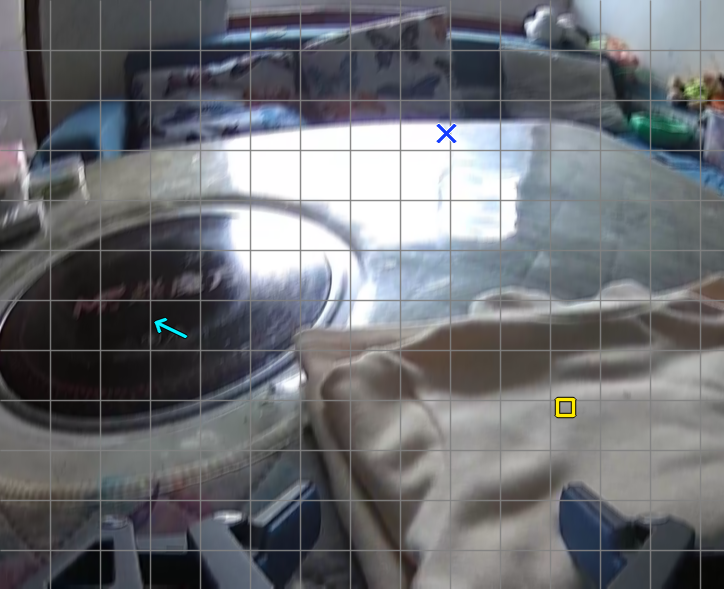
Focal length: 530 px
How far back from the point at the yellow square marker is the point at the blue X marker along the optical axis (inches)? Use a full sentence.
The range offset of the point at the blue X marker beyond the point at the yellow square marker is 16.7 in.
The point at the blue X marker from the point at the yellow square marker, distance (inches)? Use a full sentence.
Measured point to point, the point at the blue X marker and the point at the yellow square marker are 19.3 in apart.
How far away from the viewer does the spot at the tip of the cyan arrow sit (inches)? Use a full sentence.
The distance between the camera and the spot at the tip of the cyan arrow comes out to 11.0 in.
